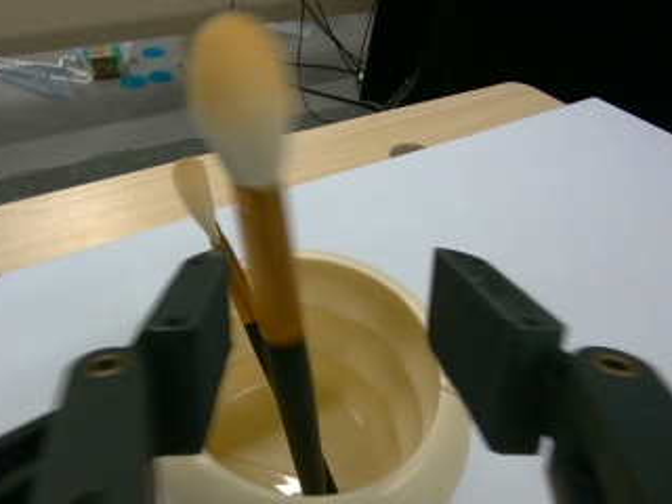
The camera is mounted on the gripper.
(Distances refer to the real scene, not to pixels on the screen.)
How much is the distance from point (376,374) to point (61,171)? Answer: It comes to 149 cm.
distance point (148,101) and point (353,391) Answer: roughly 180 cm
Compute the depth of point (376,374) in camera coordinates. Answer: It's about 19 cm away.
